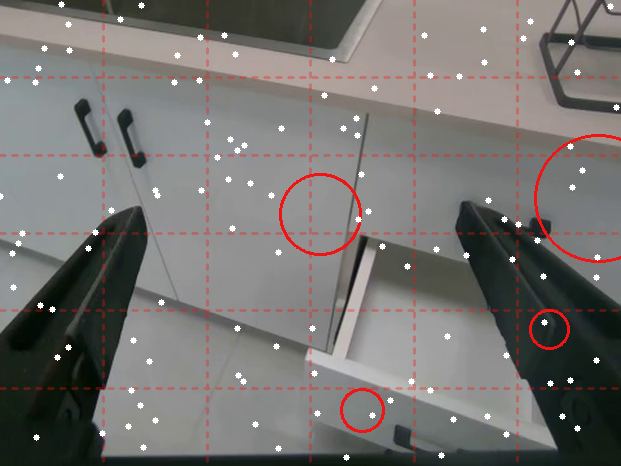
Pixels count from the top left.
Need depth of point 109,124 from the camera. Point 109,124 sits 61.6 centimeters from the camera.
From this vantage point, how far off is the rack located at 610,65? The camera is separated from the rack located at 610,65 by 52.3 centimeters.
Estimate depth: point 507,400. Point 507,400 sits 67.3 centimeters from the camera.
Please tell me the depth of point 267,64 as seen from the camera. In camera coordinates, point 267,64 has a depth of 49.7 centimeters.
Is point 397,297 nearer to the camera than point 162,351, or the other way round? Of point 162,351 and point 397,297, the shallower in depth is point 397,297.
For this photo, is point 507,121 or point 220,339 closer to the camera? Checking point 507,121 against point 220,339, the one with less depth is point 507,121.
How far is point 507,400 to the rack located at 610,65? The vector from point 507,400 to the rack located at 610,65 has a length of 46.8 centimeters.
